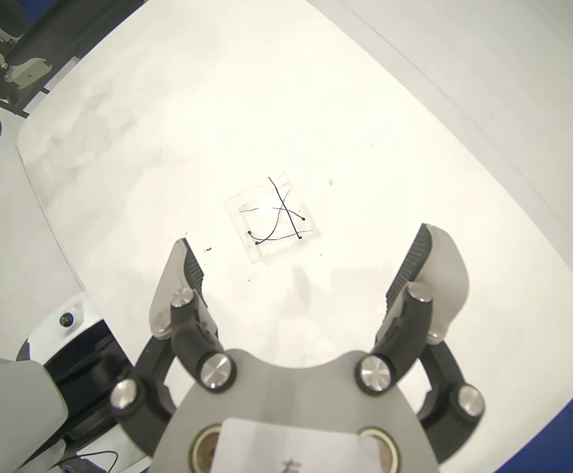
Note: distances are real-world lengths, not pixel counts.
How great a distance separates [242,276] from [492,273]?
0.341 m

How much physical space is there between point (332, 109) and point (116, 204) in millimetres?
382

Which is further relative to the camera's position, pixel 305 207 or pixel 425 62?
pixel 425 62

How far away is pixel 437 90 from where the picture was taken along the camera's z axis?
1.251 feet

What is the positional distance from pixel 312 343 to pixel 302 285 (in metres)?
0.081

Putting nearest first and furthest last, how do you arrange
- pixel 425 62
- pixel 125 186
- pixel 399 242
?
pixel 399 242 < pixel 125 186 < pixel 425 62

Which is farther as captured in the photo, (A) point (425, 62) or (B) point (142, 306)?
(A) point (425, 62)

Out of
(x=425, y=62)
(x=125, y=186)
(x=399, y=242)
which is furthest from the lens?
(x=425, y=62)

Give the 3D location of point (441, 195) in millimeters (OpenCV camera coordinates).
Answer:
(207, -43, 293)

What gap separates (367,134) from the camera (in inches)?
12.23

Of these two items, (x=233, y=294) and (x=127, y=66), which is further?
(x=127, y=66)

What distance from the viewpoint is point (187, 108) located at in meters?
0.343

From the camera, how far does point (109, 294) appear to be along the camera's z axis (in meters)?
0.332

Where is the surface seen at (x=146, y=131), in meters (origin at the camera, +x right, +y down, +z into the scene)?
(-0.245, -0.162, 0.346)

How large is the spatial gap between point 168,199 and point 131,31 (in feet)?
1.172

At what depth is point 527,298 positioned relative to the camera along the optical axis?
269 mm

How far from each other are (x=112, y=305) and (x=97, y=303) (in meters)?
0.031

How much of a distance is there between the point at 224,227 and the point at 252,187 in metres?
0.072

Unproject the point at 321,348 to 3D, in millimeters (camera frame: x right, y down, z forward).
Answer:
(41, 166, 292)

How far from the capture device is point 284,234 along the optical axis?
0.311 meters

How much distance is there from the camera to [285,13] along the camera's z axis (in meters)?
0.340

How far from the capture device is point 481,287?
277mm

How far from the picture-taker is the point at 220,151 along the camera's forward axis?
33.1cm
